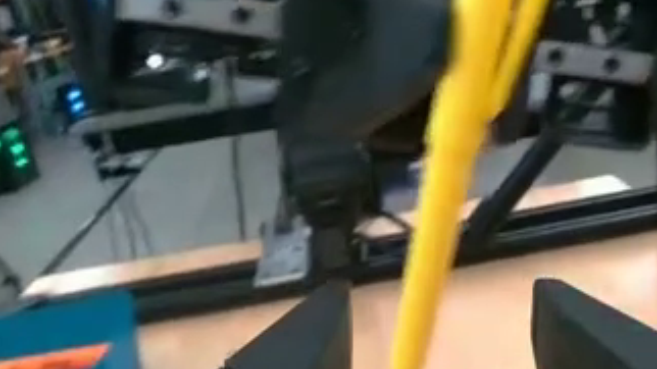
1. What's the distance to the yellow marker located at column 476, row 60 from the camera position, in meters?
0.134 m.
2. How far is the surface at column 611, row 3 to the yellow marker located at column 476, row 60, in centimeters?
11.9 cm.
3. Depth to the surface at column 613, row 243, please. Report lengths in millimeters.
645 mm.
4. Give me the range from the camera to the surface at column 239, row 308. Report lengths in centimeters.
66.7 cm.
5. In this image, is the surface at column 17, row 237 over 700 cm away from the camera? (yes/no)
No.
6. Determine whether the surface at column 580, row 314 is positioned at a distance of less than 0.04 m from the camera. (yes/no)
No.
